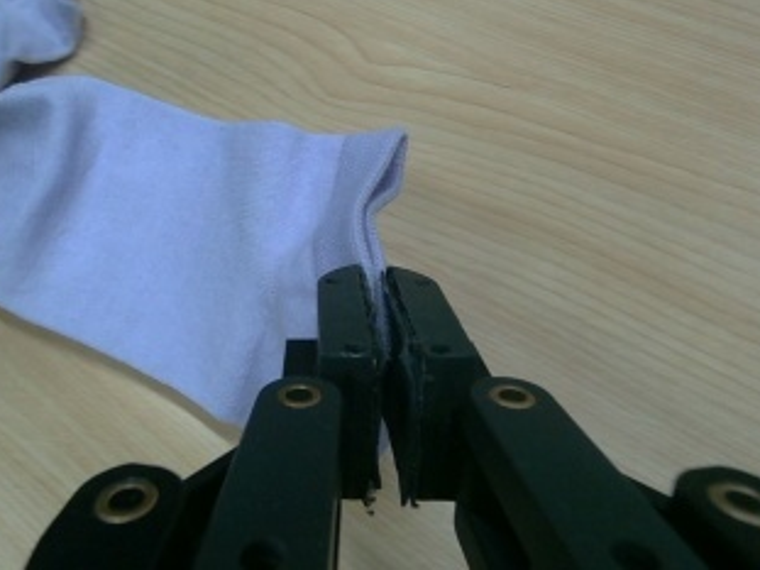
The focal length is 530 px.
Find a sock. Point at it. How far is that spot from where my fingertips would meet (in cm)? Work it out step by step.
Where the fingertips would meet: pixel (368, 307), depth: about 11.2 cm
Sock: pixel (150, 223), depth: about 17.9 cm
Forward = object depth - fingertip depth = 17.9 - 11.2 = 6.7 cm
Right of the fingertips: about -6.8 cm
Down from the fingertips: about -2.4 cm
Total distance = sqrt(forward^2 + right^2 + down^2) = sqrt(6.7^2 + (-6.8)^2 + (-2.4)^2) = 9.8 cm
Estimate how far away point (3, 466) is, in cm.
15.9
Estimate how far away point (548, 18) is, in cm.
22.7
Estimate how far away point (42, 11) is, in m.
0.256
